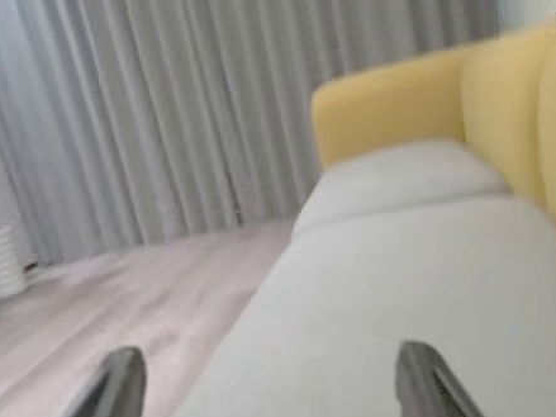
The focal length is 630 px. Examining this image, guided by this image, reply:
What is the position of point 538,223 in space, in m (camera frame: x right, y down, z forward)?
(0.443, 0.028, 1.081)

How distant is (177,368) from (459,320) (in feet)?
3.811

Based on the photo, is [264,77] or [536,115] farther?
[264,77]

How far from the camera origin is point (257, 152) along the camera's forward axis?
3.598m

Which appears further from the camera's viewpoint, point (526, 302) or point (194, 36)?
point (194, 36)

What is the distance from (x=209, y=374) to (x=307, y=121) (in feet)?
9.332

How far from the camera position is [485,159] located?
196.5 cm

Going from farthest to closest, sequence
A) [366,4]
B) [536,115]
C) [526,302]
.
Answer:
[366,4], [536,115], [526,302]

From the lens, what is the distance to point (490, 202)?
1.302 meters

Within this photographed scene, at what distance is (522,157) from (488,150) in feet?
1.495

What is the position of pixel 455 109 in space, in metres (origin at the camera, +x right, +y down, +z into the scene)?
(0.682, -0.372, 2.517)

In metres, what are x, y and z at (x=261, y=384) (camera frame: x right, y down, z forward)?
(-0.018, 0.195, 0.674)

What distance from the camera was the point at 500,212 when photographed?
47.36 inches

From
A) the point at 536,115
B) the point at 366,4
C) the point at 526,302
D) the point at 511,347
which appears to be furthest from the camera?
the point at 366,4

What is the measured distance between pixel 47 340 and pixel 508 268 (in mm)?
1891

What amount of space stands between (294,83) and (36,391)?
2239 millimetres

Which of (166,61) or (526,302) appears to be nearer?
(526,302)

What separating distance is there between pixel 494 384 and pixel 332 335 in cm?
23.5

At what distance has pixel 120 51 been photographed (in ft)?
11.866

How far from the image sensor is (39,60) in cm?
370.1

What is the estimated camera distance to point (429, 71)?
2555mm

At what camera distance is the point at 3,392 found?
1.865 m

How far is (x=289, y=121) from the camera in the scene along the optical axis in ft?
11.620
